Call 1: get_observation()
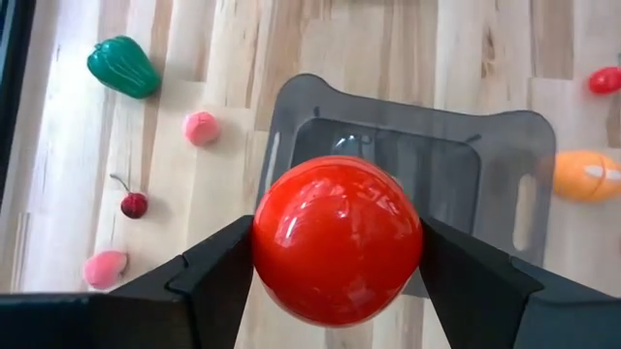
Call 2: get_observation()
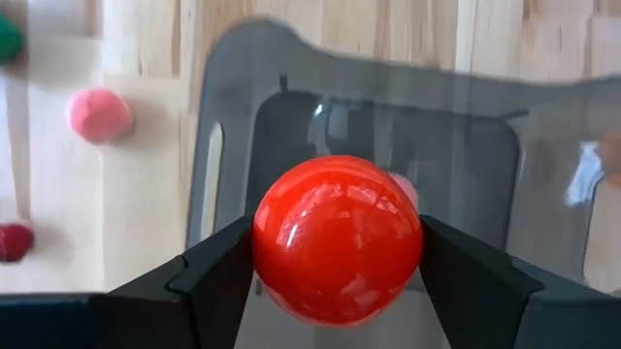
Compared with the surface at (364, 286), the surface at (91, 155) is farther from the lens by 10.8 centimeters.
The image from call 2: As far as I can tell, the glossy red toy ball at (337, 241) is 8.7 centimeters from the camera.
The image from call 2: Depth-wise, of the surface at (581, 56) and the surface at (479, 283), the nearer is the surface at (479, 283).
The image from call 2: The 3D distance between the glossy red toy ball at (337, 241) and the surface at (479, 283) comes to 3.6 centimeters.
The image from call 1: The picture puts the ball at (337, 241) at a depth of 8.7 centimeters.
